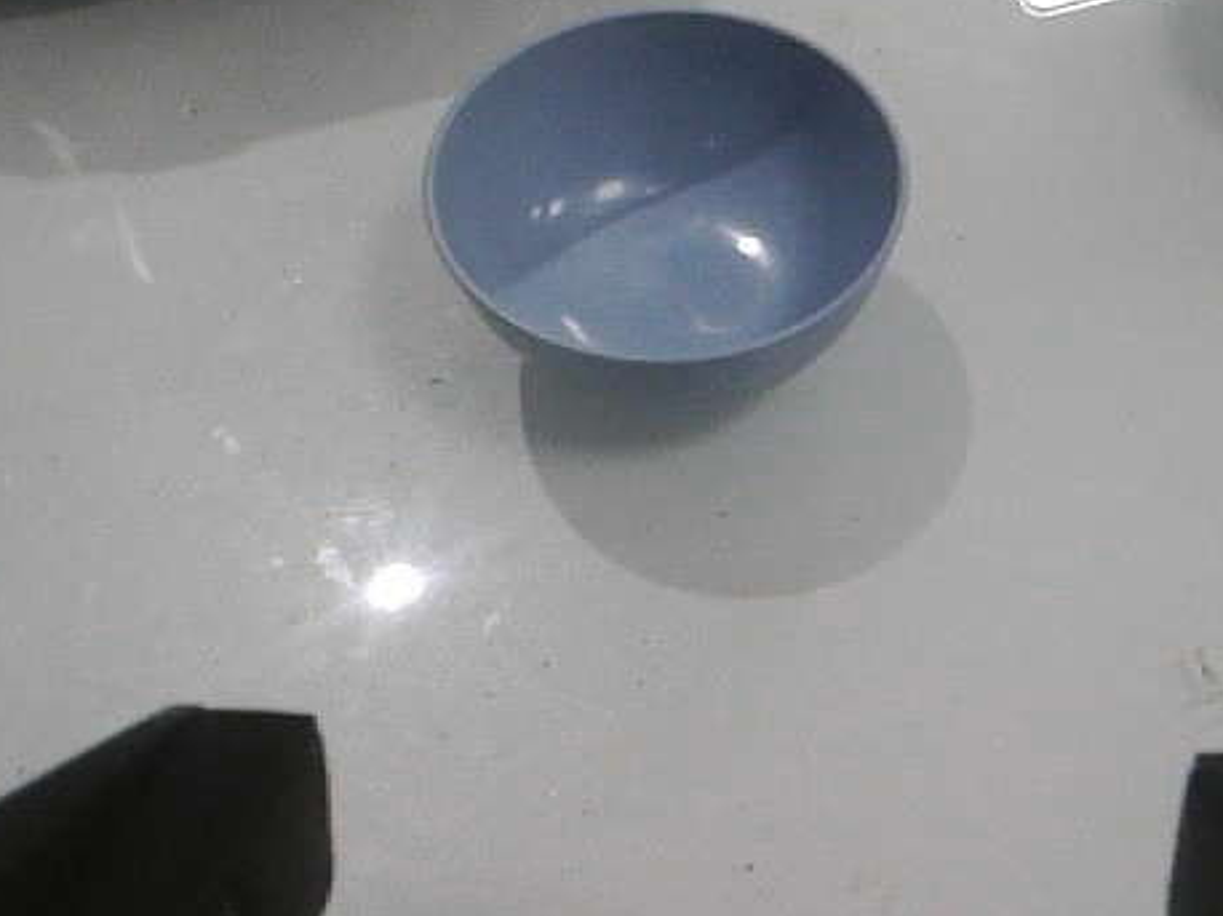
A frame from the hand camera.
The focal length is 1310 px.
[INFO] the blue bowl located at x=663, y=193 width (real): 133 mm
